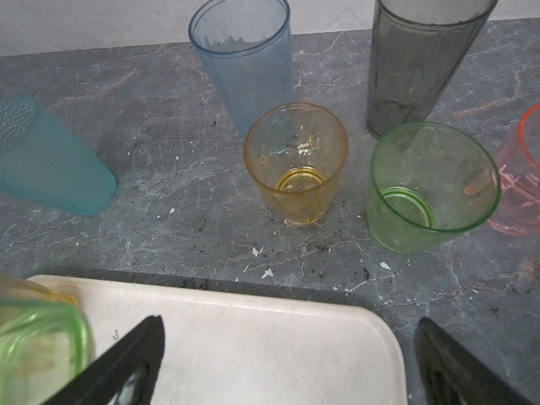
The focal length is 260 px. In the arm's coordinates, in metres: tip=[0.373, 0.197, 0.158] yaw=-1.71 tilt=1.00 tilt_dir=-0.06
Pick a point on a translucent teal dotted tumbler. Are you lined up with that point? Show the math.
Translucent teal dotted tumbler: at (62, 168)
Going straight down, the gripper lands at: (312, 338)
Offset right in the picture: about -0.234 m
Offset up in the picture: about 0.130 m
Picture right, in the arm's axes = (cos(yaw), sin(yaw)) = (cos(-1.71), sin(-1.71)) = (-0.139, -0.990)
Picture up, in the arm's axes = (-sin(yaw), cos(yaw)) = (0.990, -0.139)
Move = offset right * picture right + offset up * picture up = -0.234 * (-0.139, -0.990) + 0.130 * (0.990, -0.139) = (0.161, 0.214) m
Target = tip + move = (0.373, 0.197) + (0.161, 0.214) = (0.534, 0.411) m
Length of the move = sqrt(0.161^2 + 0.214^2) = 0.268 m
Lined up (within 0.02 m)? 0.268 >= 0.02, so no
